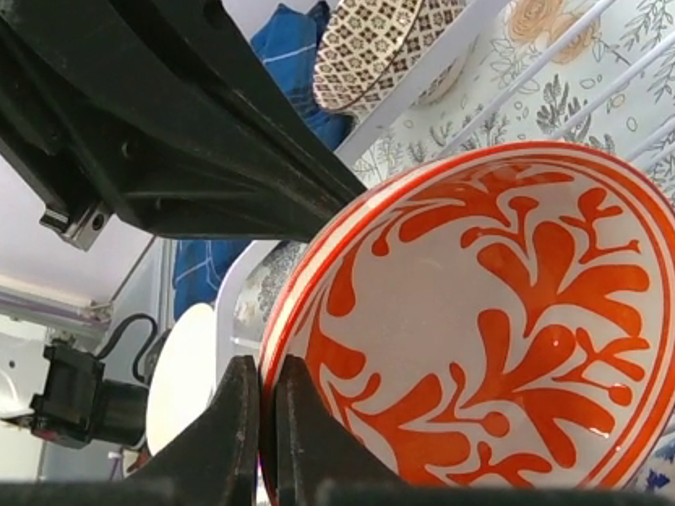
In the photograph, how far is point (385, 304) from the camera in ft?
0.550

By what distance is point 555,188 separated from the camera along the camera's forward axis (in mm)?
160

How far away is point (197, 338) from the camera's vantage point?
0.490 m

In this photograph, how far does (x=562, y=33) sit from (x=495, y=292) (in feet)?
0.739

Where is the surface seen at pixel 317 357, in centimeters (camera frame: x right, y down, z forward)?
(-0.5, 2.6, 15.6)

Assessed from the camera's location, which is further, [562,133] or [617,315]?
[562,133]

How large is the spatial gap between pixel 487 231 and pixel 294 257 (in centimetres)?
35.1

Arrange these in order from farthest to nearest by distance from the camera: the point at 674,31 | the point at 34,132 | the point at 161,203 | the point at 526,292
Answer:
the point at 674,31, the point at 161,203, the point at 526,292, the point at 34,132

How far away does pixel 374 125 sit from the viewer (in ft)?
0.821

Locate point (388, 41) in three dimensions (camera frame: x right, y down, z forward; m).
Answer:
(0.034, -0.147, 0.457)

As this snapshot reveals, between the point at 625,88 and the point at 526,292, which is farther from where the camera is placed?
the point at 625,88

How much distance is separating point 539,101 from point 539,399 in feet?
0.682

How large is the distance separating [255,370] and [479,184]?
71mm

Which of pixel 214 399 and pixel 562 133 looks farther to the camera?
pixel 562 133

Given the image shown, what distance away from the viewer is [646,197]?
0.155 metres

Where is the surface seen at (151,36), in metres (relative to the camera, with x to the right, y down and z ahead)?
(-0.048, -0.056, 0.164)

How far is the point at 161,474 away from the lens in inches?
2.95

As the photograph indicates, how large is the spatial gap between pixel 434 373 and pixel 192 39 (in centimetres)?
11.1

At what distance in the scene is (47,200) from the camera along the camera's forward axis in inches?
7.56

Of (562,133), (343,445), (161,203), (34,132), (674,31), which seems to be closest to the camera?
(343,445)

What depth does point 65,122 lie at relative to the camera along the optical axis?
162 millimetres

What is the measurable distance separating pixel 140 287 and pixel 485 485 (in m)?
0.749

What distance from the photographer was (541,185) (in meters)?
0.160
